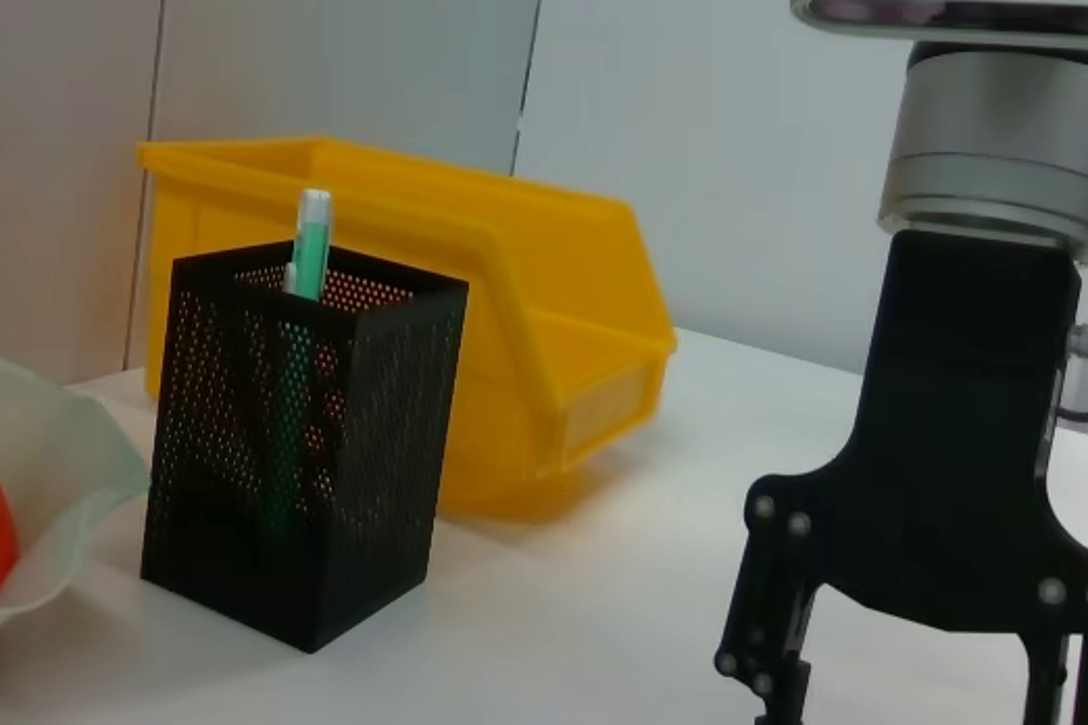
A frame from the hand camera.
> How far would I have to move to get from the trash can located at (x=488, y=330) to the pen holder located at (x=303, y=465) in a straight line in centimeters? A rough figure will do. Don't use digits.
twelve centimetres
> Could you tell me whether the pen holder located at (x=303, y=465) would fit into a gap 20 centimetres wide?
yes
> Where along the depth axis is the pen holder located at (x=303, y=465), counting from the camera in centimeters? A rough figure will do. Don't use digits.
thirty-nine centimetres
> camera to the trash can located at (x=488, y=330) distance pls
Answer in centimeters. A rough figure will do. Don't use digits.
forty-nine centimetres
